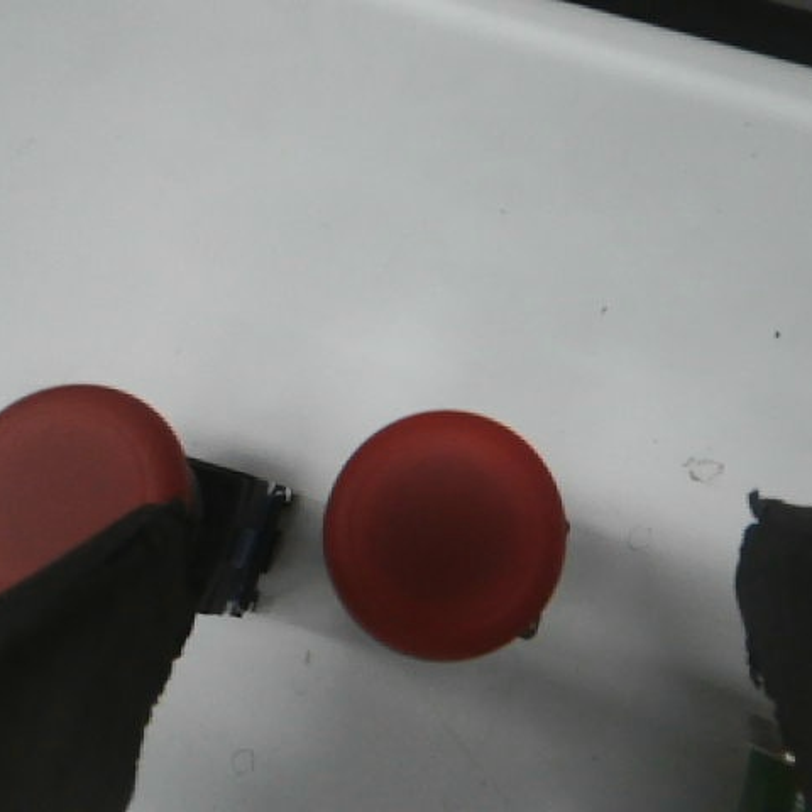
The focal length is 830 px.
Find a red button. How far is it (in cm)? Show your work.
Position in the image: (445, 533)
Endpoints: (446, 410), (446, 660)
Size in the image = 660 − 410 = 250 px
True size ≈ 3.8 cm
Depth = focal length × true size ÷ size in the image = 830 × 3.8 ÷ 250 = 12.6 cm
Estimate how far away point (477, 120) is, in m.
0.231
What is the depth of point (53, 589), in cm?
7.9
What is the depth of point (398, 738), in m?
0.189
